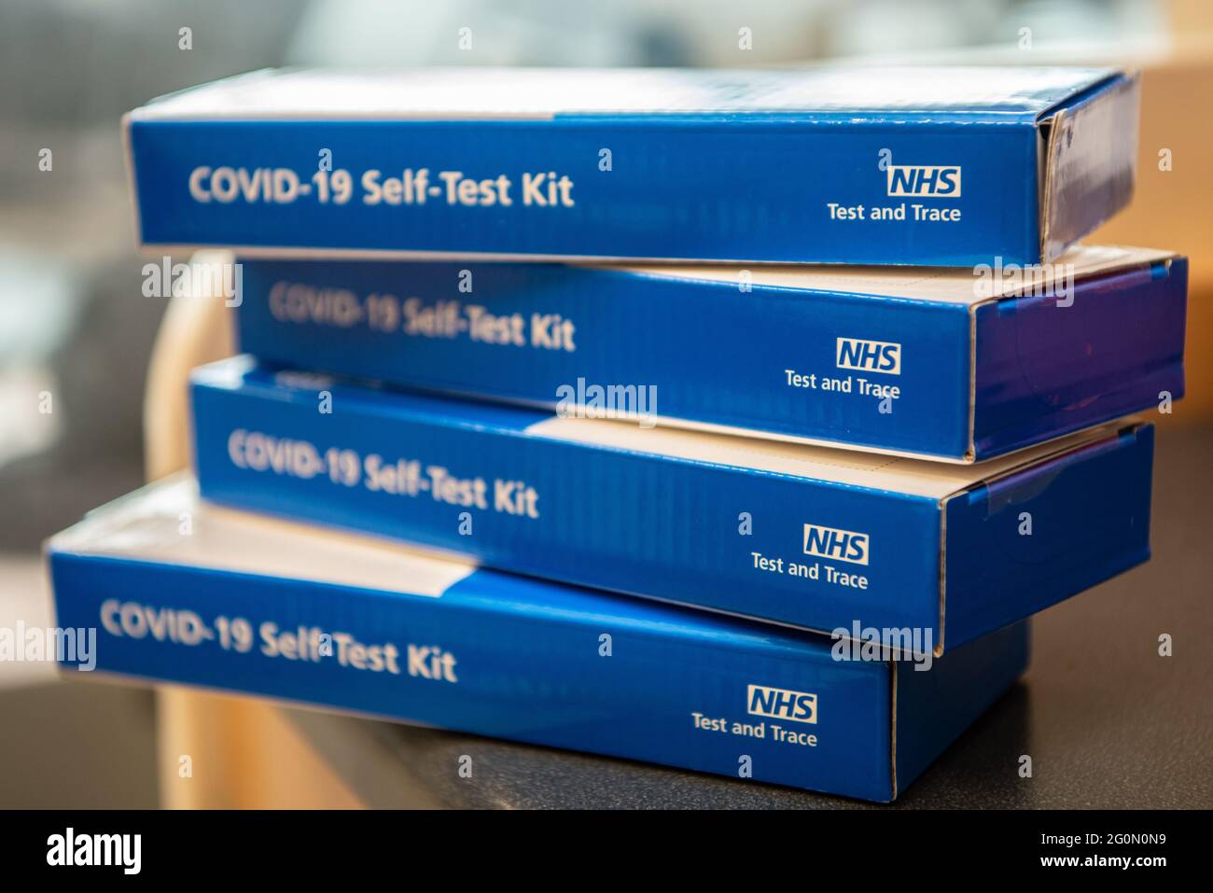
Determine the distance from pixel [155, 551] to the stack of blue boxes at [643, 408]. I need it in mm. Reply in plain English. 126 mm or so.
distance from camera to the glossy blue packaging at [643, 161]? I need it in mm. Reply in plain English. Approximately 436 mm.
So how far away from us is the stack of blue boxes in this picture? I need it in mm. Reply in plain English. Maybe 446 mm.
How far off is pixel [608, 653] from whoever took this picture? I need it in mm. Reply in plain English. Close to 438 mm.
How far into the scene is pixel [155, 551], counting from the camera? I need it in mm. Reply in plain English. The depth is 490 mm.
Could you estimate how far pixel [580, 642] is from the camera? I need it in mm. Reply in plain English. Pixel [580, 642] sits about 441 mm away.
